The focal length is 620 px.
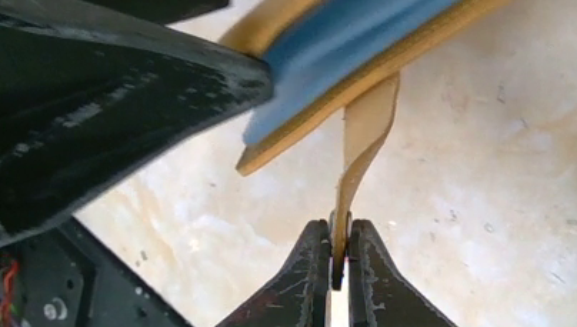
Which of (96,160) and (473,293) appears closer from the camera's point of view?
(96,160)

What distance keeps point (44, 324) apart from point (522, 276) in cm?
30.8

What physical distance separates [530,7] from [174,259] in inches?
8.45

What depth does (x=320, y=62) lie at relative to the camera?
164mm

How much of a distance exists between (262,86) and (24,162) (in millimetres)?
62

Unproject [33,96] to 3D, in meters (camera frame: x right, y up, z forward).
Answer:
(-0.059, 0.016, 0.150)

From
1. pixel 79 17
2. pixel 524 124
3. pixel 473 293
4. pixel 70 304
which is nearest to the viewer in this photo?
pixel 79 17

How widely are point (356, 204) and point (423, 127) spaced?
0.044 m

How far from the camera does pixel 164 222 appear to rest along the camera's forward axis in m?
0.324

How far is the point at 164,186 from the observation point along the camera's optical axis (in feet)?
1.046

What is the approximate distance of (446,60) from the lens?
208 mm

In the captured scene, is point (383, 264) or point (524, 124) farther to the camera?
point (524, 124)

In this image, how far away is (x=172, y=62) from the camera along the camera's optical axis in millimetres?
157

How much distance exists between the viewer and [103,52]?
0.488 ft

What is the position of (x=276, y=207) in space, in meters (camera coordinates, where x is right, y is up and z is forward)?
(-0.004, -0.019, 0.272)

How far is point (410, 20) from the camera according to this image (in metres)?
0.145

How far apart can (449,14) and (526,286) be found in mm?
107

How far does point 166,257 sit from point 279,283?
0.769ft

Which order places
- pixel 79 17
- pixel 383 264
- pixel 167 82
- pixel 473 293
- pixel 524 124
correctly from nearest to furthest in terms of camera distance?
pixel 383 264, pixel 79 17, pixel 167 82, pixel 524 124, pixel 473 293

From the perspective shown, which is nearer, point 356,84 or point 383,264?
point 383,264

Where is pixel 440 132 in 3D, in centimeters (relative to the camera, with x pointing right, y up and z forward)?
(5.4, 1.1, 21.4)

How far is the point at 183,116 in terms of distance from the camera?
6.70 inches

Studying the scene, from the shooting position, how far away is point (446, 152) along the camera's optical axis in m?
0.214
